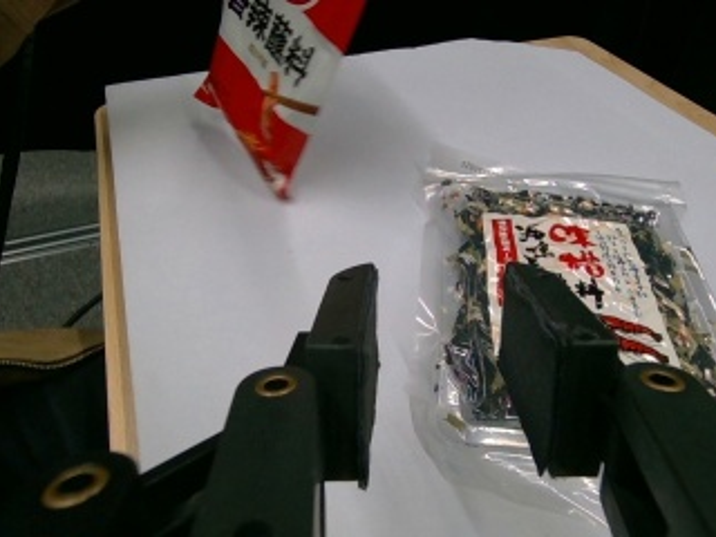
From the camera, how far is pixel (184,119)? In cm, please. A rough figure will do.
43 centimetres.

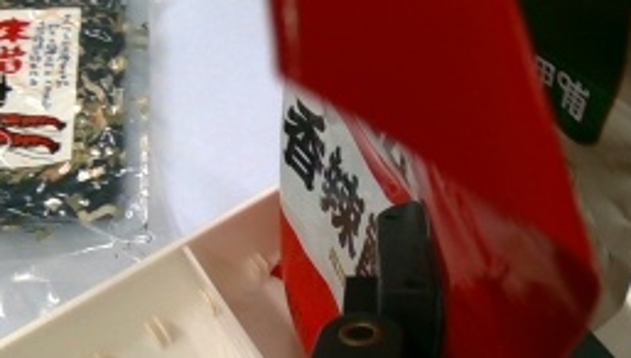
From the camera, how far is pixel (148,346)? In cm, please. A rough figure will do.
23 centimetres.

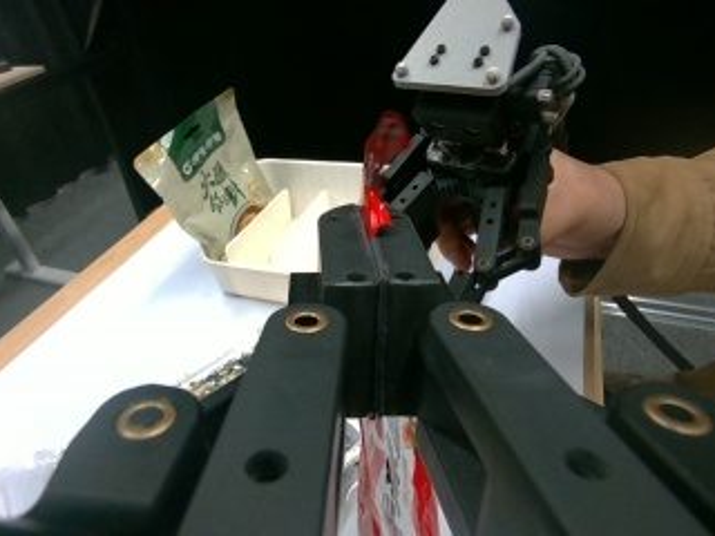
From the camera, how far is pixel (642,48)? In cm, please. A rough figure will do.
68 centimetres.

